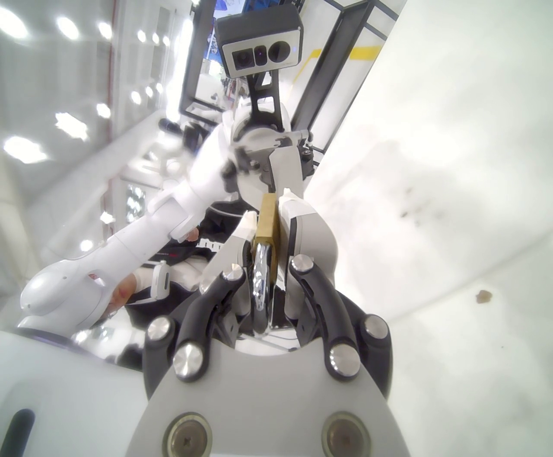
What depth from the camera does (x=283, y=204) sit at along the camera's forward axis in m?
0.11

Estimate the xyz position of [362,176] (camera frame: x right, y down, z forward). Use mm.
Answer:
(163, -77, 372)

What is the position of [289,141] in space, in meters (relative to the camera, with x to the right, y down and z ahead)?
(0.016, -0.073, 0.194)

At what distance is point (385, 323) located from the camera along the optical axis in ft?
0.24

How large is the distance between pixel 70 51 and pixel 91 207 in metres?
2.61

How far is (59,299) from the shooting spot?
33.1 cm

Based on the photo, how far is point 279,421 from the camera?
4.7 cm

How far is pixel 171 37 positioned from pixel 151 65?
3.026 feet

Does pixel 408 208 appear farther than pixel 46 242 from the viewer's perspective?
No

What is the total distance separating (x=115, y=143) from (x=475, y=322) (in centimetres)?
580.2

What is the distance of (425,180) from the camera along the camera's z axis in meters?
0.26

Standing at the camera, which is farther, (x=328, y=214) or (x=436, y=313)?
(x=328, y=214)

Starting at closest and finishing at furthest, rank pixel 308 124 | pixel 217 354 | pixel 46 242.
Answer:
pixel 217 354 < pixel 308 124 < pixel 46 242

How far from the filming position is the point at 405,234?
269 mm

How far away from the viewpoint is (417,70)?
304 millimetres

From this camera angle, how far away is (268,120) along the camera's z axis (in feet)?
0.84

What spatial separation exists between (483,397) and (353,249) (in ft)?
0.74

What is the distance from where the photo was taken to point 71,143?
347.2cm

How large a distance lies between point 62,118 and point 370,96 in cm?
474.2

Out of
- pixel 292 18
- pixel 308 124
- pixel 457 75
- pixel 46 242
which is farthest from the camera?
pixel 46 242

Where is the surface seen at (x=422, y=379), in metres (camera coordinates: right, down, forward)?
(0.163, 0.173, 0.209)

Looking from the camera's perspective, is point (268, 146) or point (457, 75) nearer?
point (268, 146)

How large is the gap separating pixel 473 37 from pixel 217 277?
39.8cm
